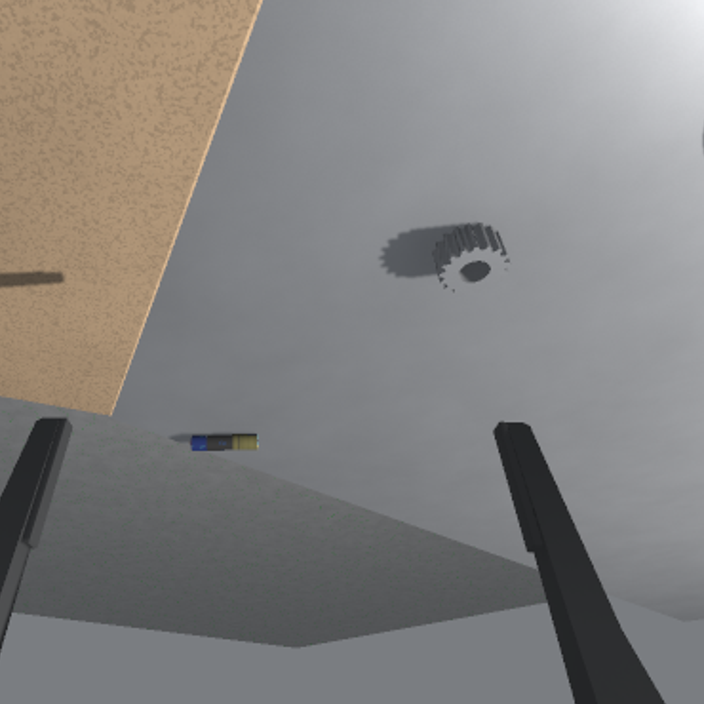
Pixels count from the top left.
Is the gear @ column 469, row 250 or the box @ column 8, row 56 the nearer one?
the box

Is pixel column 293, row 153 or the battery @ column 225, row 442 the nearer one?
pixel column 293, row 153

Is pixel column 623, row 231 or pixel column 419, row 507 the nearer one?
pixel column 623, row 231

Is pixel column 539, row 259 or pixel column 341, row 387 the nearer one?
pixel column 539, row 259

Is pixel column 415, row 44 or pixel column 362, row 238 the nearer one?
pixel column 415, row 44

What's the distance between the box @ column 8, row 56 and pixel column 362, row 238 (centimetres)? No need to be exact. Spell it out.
fifteen centimetres

